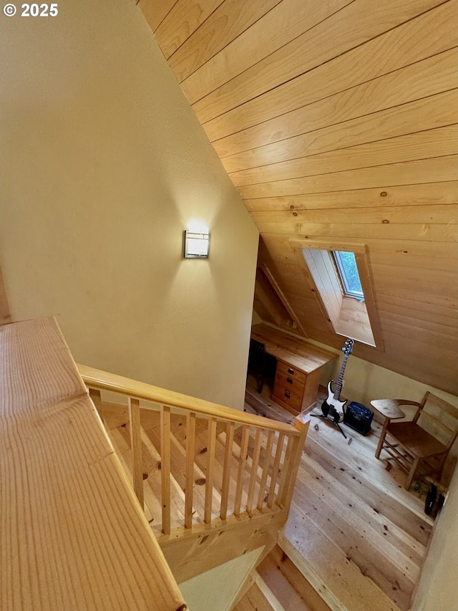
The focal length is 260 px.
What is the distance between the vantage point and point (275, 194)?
1882 mm

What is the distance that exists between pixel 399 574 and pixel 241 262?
2.57 metres

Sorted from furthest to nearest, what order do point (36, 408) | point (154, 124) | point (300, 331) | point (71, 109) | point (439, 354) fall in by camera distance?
point (300, 331) → point (439, 354) → point (154, 124) → point (71, 109) → point (36, 408)

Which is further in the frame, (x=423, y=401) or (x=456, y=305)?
(x=423, y=401)

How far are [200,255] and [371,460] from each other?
279 centimetres

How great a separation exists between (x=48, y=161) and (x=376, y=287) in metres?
2.32

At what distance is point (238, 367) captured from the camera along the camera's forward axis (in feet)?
8.79

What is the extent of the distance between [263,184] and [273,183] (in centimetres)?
9

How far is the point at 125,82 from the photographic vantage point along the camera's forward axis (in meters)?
1.40

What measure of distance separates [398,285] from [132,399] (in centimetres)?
196

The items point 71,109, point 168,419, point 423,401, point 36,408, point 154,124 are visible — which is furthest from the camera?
point 423,401

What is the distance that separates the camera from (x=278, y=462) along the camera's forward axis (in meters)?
1.69

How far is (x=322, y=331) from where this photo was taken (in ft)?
11.2

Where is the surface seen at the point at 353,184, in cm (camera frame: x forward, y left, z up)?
(145, -70, 69)

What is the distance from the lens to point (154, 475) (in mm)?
1512

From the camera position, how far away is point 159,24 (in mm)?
1325

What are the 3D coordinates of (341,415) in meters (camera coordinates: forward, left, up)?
(3.14, -1.39, -1.36)

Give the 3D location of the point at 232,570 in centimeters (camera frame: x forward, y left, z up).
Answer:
(162, -2, -168)

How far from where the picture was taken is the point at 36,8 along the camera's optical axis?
3.74 ft

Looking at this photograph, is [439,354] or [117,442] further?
[439,354]

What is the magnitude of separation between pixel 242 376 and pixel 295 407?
1.09m

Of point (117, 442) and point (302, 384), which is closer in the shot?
point (117, 442)

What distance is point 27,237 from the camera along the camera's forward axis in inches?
51.8
